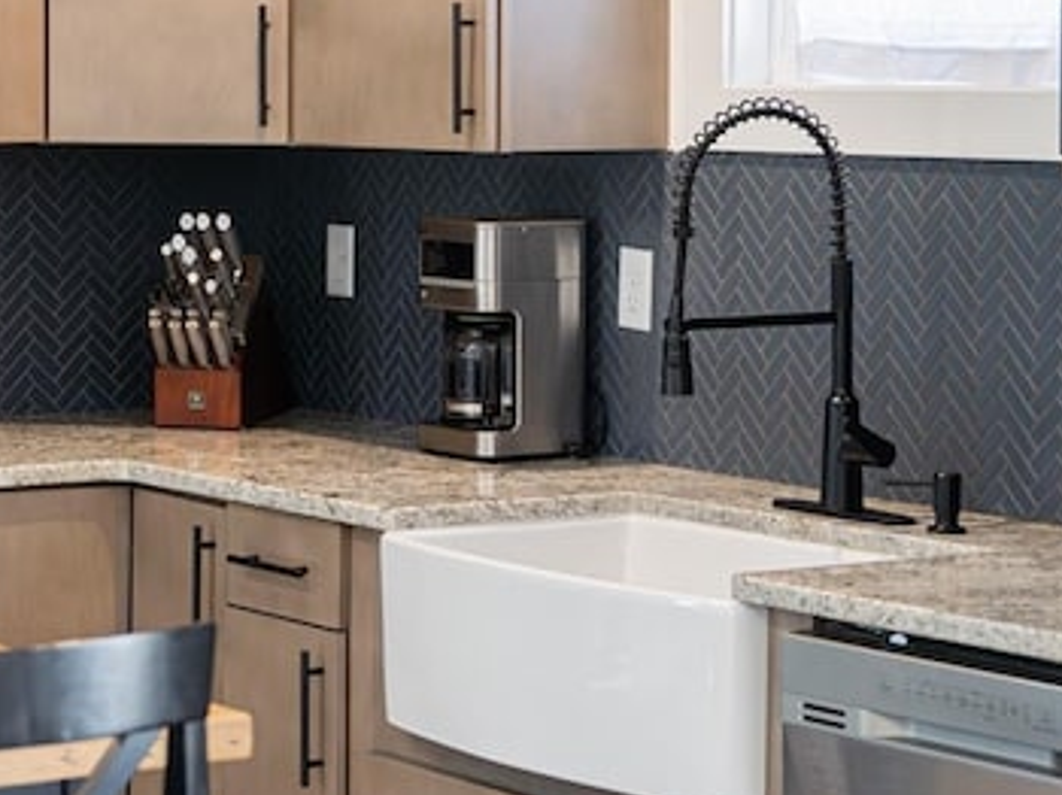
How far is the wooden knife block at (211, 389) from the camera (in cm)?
542.6
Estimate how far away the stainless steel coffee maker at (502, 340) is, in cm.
496.5
